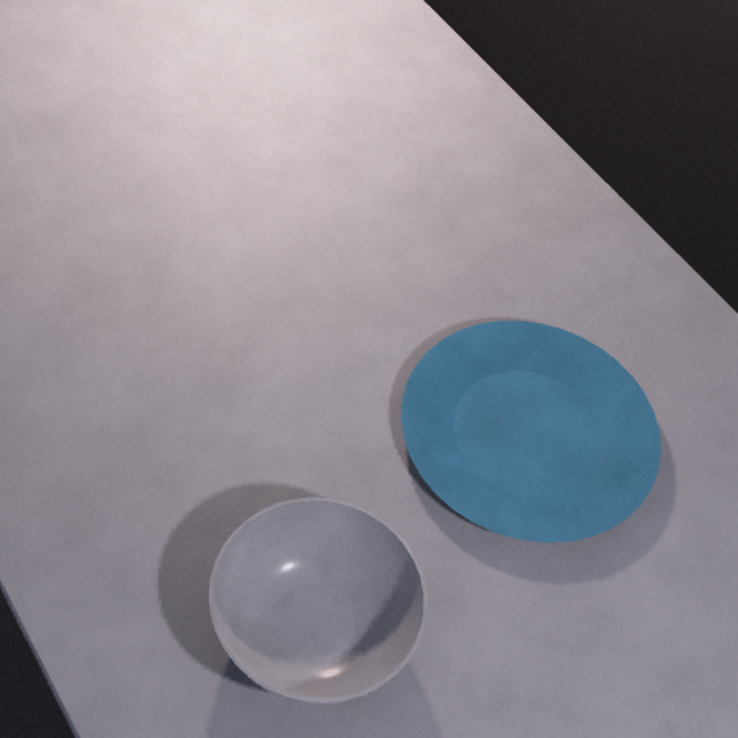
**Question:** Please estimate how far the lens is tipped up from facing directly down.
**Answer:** 35°

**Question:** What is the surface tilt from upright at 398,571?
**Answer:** 26°

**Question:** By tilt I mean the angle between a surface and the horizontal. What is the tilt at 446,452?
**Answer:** 17°

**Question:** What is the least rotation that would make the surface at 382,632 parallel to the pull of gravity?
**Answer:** 49°

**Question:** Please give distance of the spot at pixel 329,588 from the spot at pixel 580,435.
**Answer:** 28.5cm

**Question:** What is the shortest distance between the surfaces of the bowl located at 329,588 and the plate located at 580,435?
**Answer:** 8.2cm

